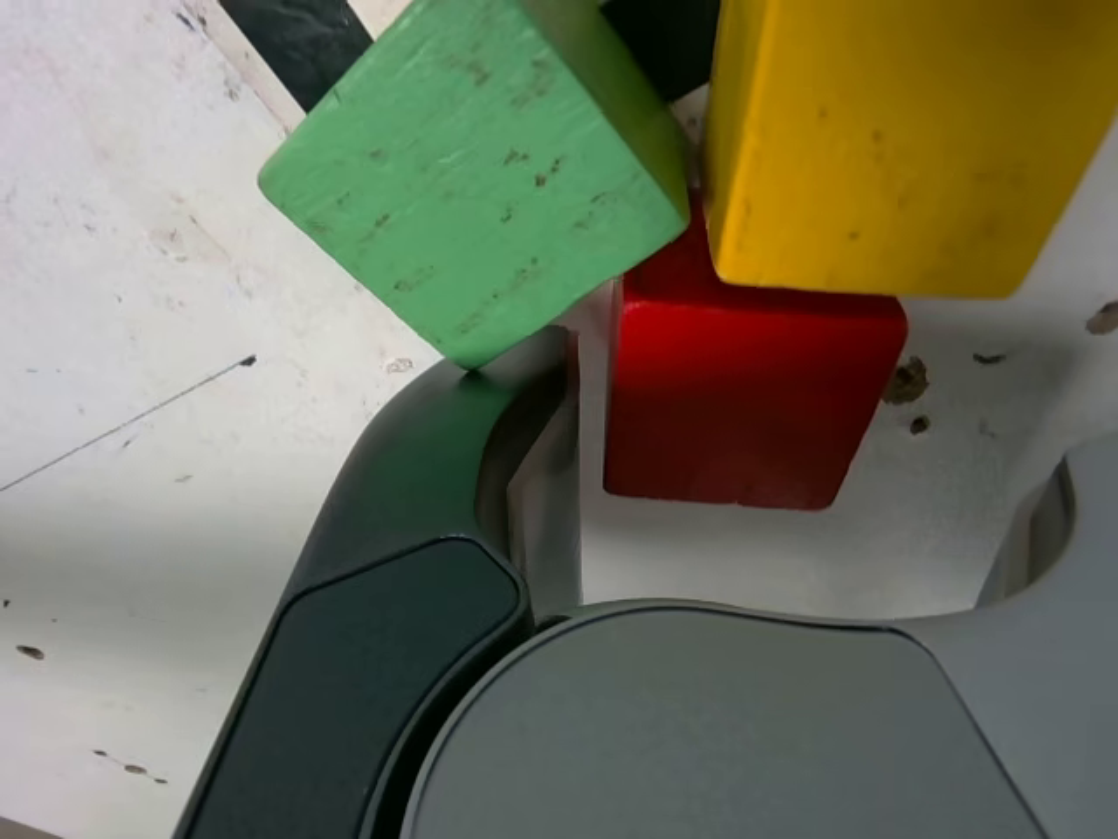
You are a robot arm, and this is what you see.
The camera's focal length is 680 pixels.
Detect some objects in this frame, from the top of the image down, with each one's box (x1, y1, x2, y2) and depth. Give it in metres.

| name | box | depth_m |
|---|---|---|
| yellow block | [704, 0, 1118, 297] | 0.074 |
| green block | [260, 0, 688, 367] | 0.081 |
| red block | [604, 196, 907, 510] | 0.098 |

